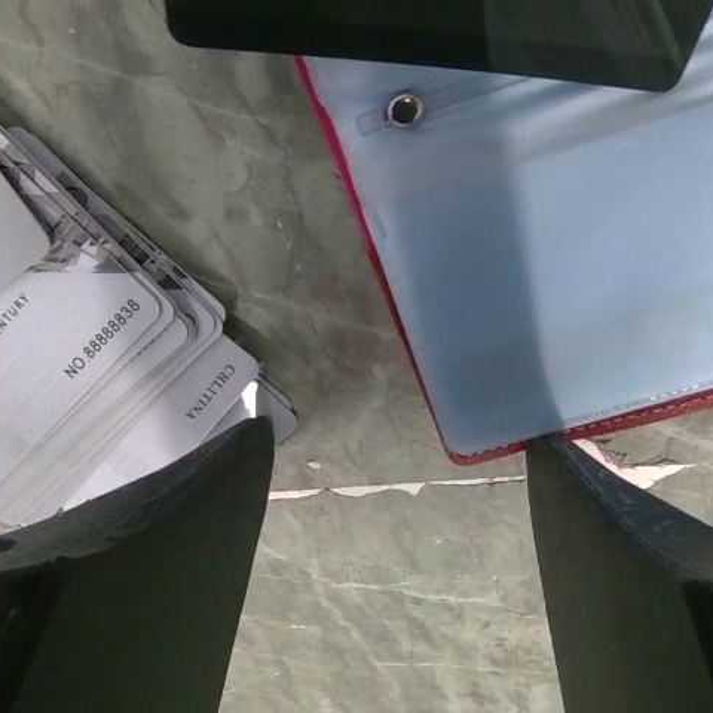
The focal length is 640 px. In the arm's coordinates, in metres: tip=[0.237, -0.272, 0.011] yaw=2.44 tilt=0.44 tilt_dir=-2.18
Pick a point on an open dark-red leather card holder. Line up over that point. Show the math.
Open dark-red leather card holder: pixel (642, 282)
Going straight down, the gripper lands at: (398, 426)
Gap right in the image ≈ 0.047 m
Gap up in the image ≈ 0.041 m
Image right, in the arm's axes = (cos(yaw), sin(yaw)) = (cos(2.44), sin(2.44)) = (-0.764, 0.645)
Image up, in the arm's axes = (-sin(yaw), cos(yaw)) = (-0.645, -0.764)
Move = gap right × image right + gap up × image up = 0.047 × (-0.764, 0.645) + 0.041 × (-0.645, -0.764) = (-0.062, -0.001) m
Target = tip + move = (0.237, -0.272) + (-0.062, -0.001) = (0.175, -0.273) m
Distance to move = √((-0.062)² + (-0.001)²) = 0.062 m
Already lined up (within 0.02 m)? 0.062 ≥ 0.02, so no
